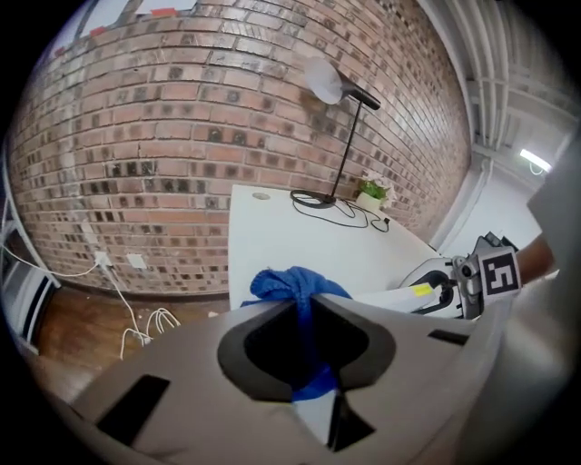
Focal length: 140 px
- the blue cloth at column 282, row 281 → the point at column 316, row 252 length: 16 cm
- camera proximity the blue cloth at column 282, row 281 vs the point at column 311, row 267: the blue cloth at column 282, row 281
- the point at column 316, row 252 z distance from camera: 27 cm
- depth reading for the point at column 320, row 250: 27 cm
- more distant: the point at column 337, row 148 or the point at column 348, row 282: the point at column 337, row 148
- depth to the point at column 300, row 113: 39 cm
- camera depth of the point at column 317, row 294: 10 cm
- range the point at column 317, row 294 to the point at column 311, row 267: 12 cm
